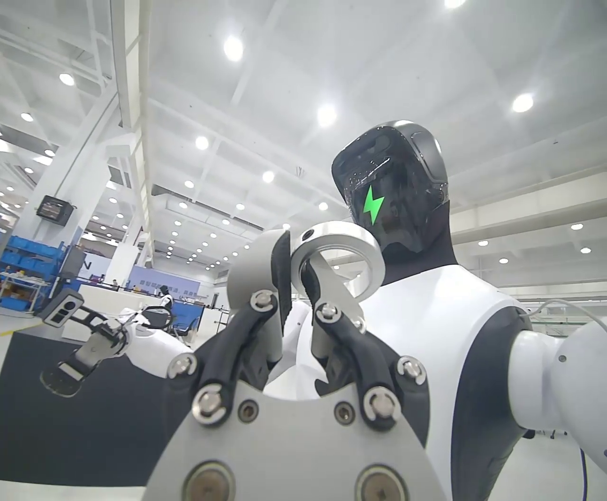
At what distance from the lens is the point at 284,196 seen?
6491 millimetres

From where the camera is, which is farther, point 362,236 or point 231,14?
point 231,14

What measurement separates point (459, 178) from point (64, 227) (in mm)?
8465

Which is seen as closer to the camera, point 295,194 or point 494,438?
point 494,438

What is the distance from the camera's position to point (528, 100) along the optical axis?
3.375m

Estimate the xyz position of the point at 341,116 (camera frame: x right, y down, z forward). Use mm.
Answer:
(895, -2701, 4399)

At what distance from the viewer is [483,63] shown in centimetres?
318.0

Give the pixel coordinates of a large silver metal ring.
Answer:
(336, 256)

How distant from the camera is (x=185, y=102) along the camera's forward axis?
15.426ft

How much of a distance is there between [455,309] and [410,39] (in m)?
4.743

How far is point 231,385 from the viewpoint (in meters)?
0.064

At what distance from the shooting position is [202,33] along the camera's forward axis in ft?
12.027

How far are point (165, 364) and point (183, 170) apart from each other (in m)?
6.994

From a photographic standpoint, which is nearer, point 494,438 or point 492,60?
point 494,438

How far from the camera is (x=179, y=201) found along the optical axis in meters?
7.456

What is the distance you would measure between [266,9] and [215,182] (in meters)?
4.141

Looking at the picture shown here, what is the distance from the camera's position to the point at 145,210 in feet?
22.711

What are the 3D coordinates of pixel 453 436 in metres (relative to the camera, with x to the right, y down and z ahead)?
(0.138, 0.160, 0.184)
